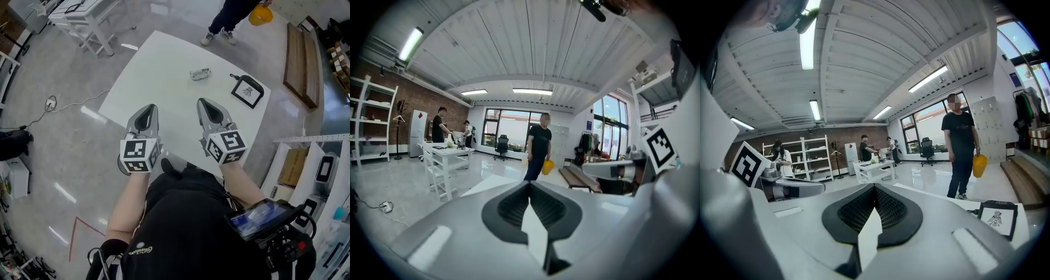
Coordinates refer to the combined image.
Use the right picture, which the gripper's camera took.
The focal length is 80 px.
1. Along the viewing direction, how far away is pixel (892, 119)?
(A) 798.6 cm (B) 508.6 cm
(B)
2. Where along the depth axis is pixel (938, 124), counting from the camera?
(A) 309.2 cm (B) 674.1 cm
(A)
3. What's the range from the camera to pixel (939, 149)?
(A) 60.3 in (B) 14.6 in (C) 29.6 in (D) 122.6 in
(D)
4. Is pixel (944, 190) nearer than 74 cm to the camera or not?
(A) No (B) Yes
(A)
